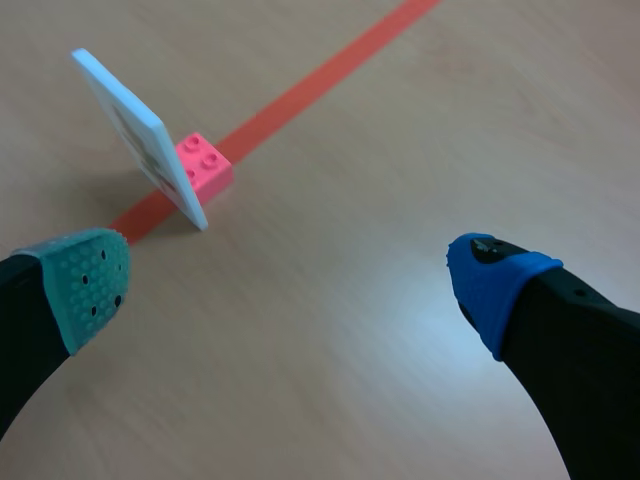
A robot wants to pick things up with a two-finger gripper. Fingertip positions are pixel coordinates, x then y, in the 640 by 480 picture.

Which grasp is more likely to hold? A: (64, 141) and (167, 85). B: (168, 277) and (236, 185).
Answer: A

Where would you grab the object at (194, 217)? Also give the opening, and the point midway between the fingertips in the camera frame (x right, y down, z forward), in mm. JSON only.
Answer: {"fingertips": [[114, 152], [166, 116]], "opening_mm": 29, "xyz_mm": [-86, -48, 180]}

